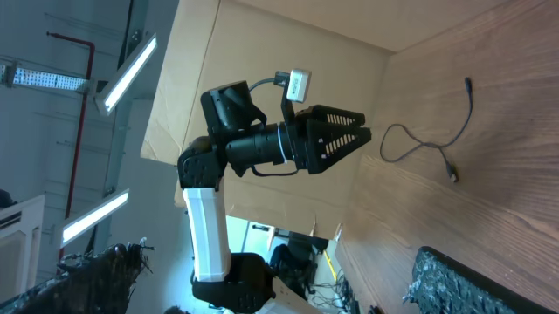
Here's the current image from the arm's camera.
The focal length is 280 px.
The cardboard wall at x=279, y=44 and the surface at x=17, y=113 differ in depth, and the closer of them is the cardboard wall at x=279, y=44.
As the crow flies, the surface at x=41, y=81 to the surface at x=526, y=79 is 2.59m.
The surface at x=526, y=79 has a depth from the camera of 0.46m.
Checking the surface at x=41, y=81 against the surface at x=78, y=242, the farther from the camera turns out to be the surface at x=78, y=242.
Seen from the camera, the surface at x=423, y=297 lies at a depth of 0.09m.
